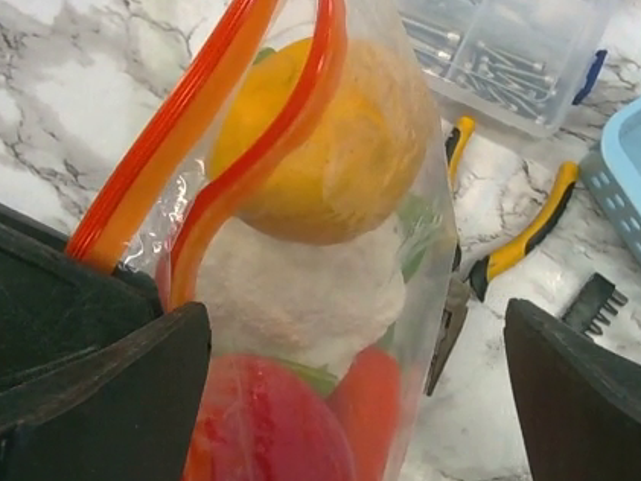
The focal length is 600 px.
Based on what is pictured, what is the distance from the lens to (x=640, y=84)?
1.136ft

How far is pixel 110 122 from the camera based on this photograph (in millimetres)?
389

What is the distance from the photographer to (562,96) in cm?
31.4

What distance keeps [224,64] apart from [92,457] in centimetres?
7.9

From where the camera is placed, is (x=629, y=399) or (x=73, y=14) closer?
(x=629, y=399)

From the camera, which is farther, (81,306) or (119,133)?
(119,133)

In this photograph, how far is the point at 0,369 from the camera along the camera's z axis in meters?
0.126

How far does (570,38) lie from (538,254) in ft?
0.429

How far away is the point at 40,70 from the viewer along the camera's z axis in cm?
39.8

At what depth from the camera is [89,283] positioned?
131 mm

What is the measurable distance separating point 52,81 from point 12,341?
0.315 metres

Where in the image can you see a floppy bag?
(410, 250)

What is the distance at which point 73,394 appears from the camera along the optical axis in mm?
92

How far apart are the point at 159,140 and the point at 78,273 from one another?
33 millimetres

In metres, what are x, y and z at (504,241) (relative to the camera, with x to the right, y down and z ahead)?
(0.110, 0.000, 0.349)

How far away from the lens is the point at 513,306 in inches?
5.35

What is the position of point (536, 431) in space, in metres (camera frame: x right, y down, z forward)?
(0.043, 0.038, 0.115)

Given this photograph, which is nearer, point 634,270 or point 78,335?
point 78,335

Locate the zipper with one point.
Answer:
[189,82]
